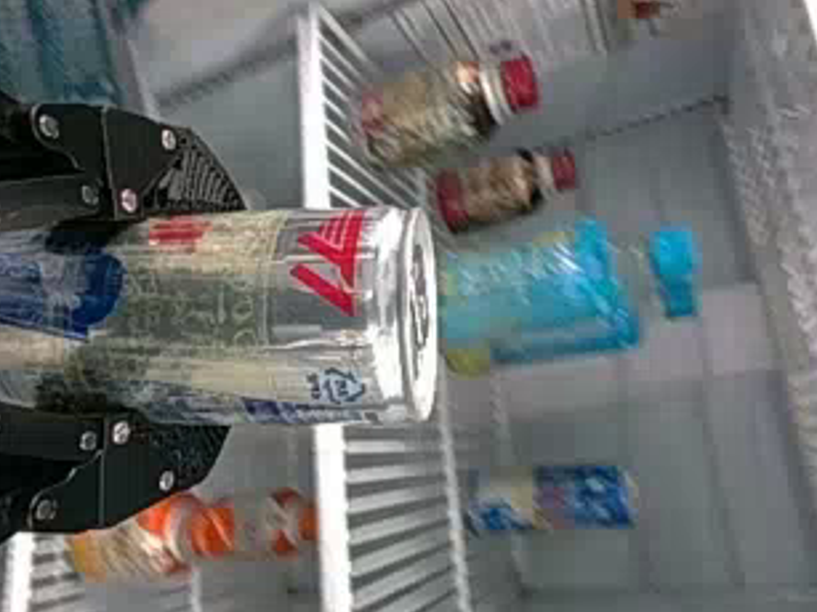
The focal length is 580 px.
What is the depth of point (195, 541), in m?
0.428
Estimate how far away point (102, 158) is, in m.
0.130
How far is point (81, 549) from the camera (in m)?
0.438
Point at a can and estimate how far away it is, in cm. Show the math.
Position in the image: (243, 317)
Endpoints: (187, 216), (190, 421)
Size in the image = √((190 - 187)² + (421 - 216)²) = 205 px
Real size ≈ 5.0 cm
Depth = focal length × real size / size in the image = 580 × 5.0 / 205 = 14.1 cm
